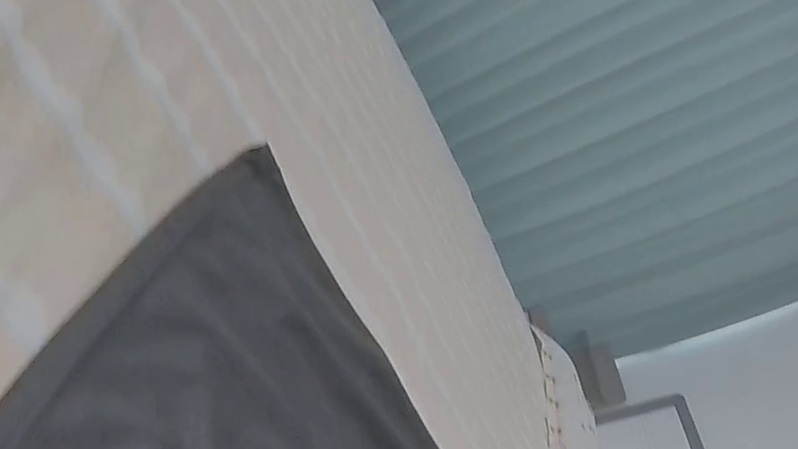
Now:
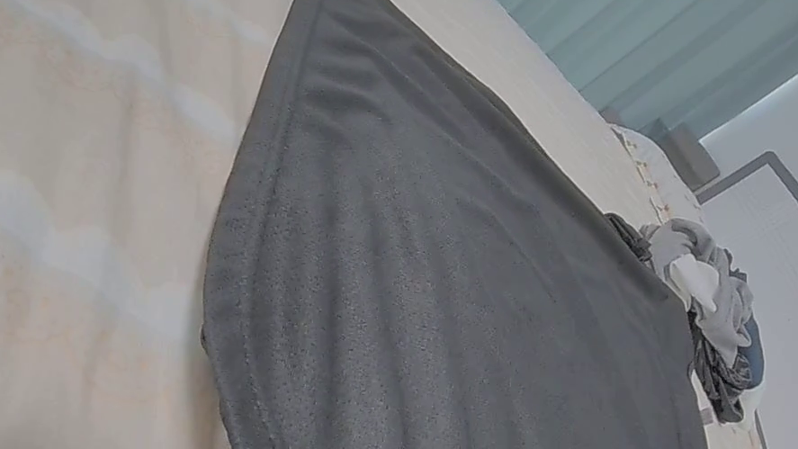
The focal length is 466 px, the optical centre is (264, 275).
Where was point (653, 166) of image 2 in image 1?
[561, 382]
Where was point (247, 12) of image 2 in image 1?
[38, 274]
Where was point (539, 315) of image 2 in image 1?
out of view
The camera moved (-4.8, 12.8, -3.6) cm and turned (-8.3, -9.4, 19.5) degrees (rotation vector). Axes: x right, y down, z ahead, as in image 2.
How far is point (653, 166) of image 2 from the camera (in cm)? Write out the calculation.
Same point in image 1: (561, 382)
Lens distortion: too large to triangulate
Depth: about 107.3 cm
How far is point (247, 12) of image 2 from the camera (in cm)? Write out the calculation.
Same point in image 1: (38, 274)
Lens distortion: too large to triangulate
Depth: about 21.0 cm
